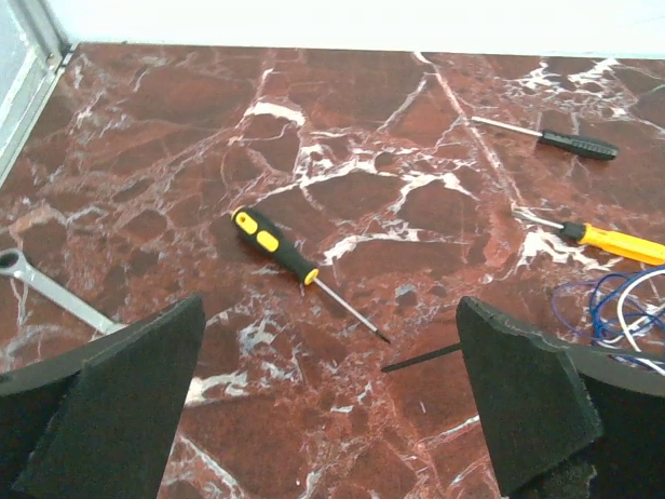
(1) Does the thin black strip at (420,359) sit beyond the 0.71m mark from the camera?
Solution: nope
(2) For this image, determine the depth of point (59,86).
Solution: 0.446m
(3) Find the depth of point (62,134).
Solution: 0.407m
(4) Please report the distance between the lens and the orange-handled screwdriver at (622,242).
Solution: 0.350m
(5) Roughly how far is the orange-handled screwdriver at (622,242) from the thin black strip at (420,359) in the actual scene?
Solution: 0.204m
